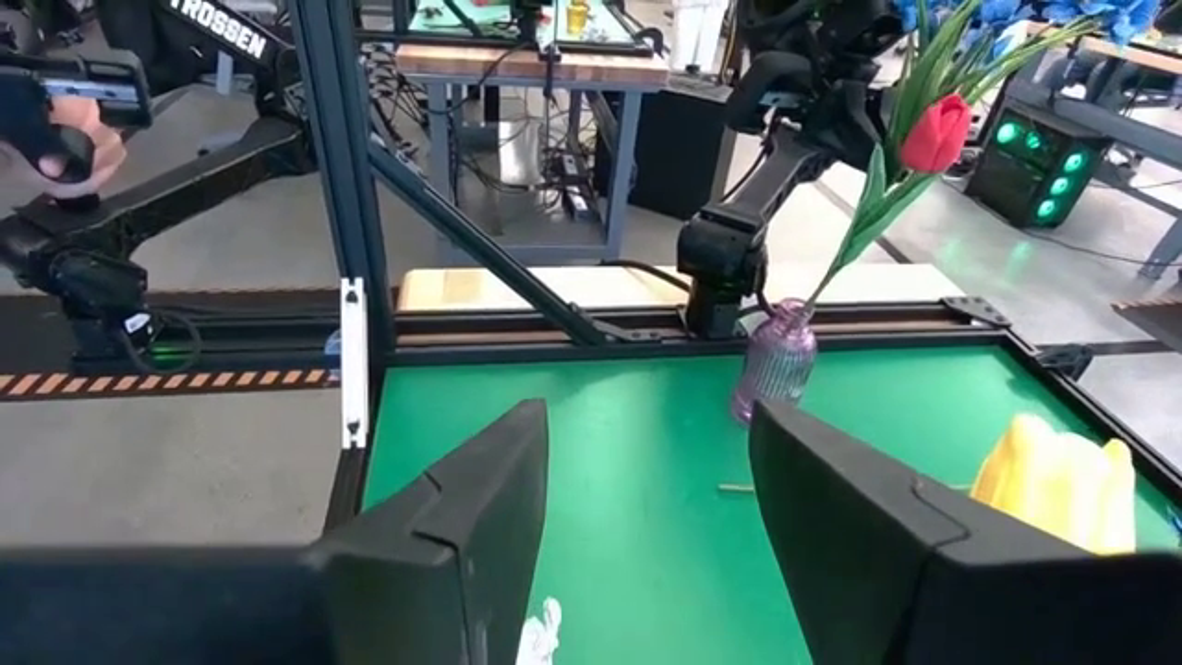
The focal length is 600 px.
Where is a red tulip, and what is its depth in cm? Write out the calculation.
Location: (937, 137)
Edge pixels: (917, 124), (963, 147)
Span in the image = √((963 − 917)² + (147 − 124)²) = 51 px
Actual span ≈ 3.6 cm
Depth = focal length × actual span ÷ span in the image = 600 × 3.6 ÷ 51 = 42.4 cm
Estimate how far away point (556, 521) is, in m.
0.479
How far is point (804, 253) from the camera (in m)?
2.733
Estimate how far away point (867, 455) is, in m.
0.082
